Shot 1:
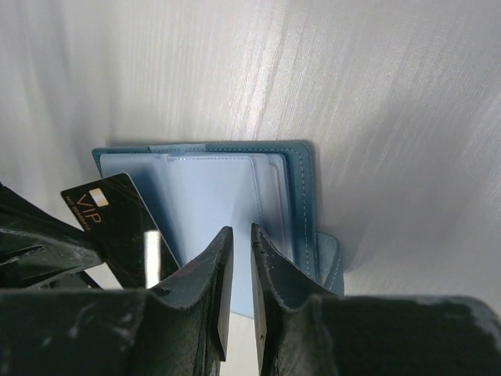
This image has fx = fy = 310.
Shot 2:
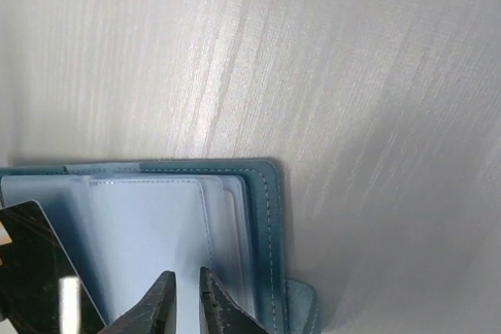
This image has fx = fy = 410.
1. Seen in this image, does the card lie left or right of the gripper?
left
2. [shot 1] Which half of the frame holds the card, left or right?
left
